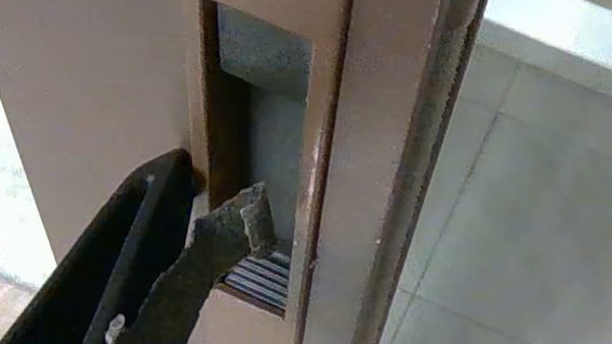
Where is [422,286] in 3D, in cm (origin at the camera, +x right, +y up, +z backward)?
(22.1, -21.6, -129.4)

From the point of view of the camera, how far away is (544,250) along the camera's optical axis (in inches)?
53.27

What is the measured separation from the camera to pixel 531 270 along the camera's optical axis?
1.323 meters

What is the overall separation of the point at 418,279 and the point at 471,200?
22.8 cm

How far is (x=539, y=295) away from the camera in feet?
4.237

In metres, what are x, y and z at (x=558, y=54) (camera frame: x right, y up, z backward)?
(0.640, 0.299, -1.689)

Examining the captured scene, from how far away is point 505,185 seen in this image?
1.447 metres

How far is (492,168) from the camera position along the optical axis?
1474 millimetres

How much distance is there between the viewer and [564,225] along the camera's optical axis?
1393 mm

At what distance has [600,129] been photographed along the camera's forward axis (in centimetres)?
155.6

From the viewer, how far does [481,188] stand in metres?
1.440

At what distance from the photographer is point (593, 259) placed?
134.3 centimetres

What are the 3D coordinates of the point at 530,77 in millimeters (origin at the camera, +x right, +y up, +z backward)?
(549, 232, -1640)
